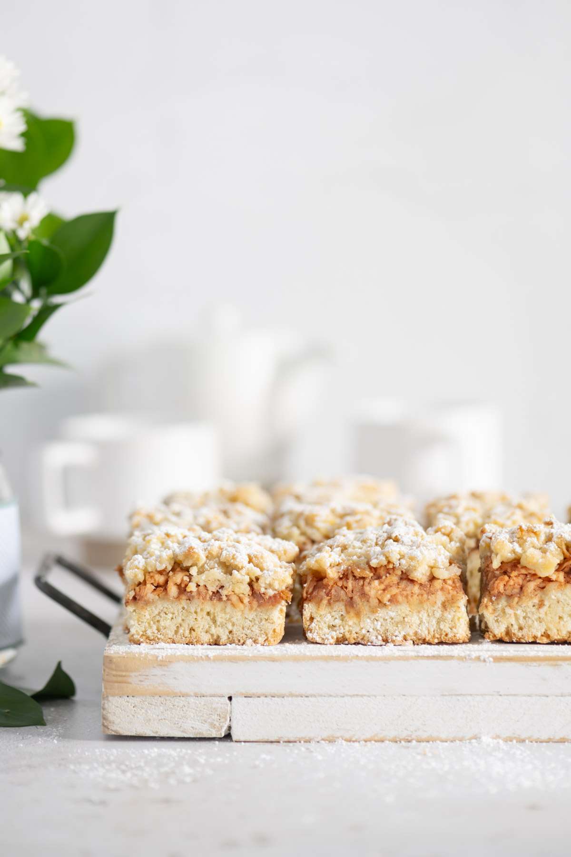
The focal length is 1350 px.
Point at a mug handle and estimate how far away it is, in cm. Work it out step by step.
Pixel: (56, 488)
Edges: (63, 441), (68, 535)
Size in pixels = sqrt((68 - 63)^2 + (535 - 441)^2) = 94 px
Real size: about 6.4 cm
Depth = focal length * real size / size in pixels = 1350 * 6.4 / 94 = 91.9 cm
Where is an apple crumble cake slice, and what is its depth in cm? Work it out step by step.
Pixel: (206, 586)
Edges: (126, 584), (290, 588)
Size in pixels = sqrt((290 - 126)^2 + (588 - 584)^2) = 164 px
Real size: about 7.6 cm
Depth = focal length * real size / size in pixels = 1350 * 7.6 / 164 = 62.6 cm
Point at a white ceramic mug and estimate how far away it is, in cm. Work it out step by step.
Pixel: (120, 469)
Edges: (41, 494), (216, 440)
Size in pixels = sqrt((216 - 41)^2 + (494 - 440)^2) = 183 px
Real size: about 12.5 cm
Depth = focal length * real size / size in pixels = 1350 * 12.5 / 183 = 92.2 cm
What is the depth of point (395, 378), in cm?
112.5
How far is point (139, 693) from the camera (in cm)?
61.5
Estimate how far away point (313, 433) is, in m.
1.145
